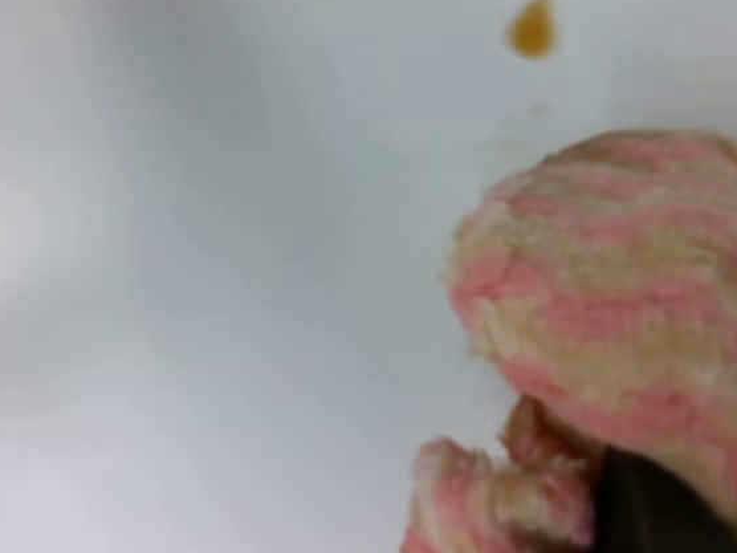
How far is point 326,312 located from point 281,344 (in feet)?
0.047

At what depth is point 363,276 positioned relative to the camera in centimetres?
19.7

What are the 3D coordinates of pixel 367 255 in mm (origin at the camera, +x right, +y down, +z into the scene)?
(0, -5, 197)

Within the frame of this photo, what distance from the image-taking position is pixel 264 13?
0.205 metres

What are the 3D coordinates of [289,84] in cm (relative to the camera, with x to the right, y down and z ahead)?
(-2.0, -4.8, 20.3)

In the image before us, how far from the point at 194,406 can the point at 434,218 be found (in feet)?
0.256

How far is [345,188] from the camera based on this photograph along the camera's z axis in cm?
19.9

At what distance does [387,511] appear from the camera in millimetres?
195

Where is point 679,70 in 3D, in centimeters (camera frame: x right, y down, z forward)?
(6.9, -4.6, 18.4)

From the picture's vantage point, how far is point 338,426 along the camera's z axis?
19.7 cm

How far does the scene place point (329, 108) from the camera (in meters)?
0.200

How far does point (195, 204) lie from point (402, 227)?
2.15 inches

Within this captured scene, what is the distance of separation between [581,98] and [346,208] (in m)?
0.060

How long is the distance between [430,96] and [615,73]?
0.042 meters

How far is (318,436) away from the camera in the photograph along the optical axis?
0.198 meters

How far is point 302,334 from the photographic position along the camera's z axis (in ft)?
0.657

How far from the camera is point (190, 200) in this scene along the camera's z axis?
0.208 m
